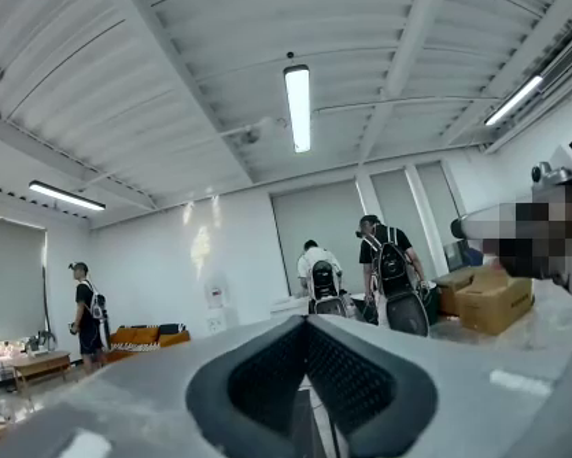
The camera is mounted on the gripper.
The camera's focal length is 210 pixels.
- Along the viewing direction, how far away is the surface at (295,162)? Give it in m. Digits only.
= 3.13
- Estimate how far from the lens the surface at (227,202) is. Give it in m. Digits only.
= 3.38
- Guess how far the surface at (307,152) is from the lens. Give it in m. Digits only.
= 2.90
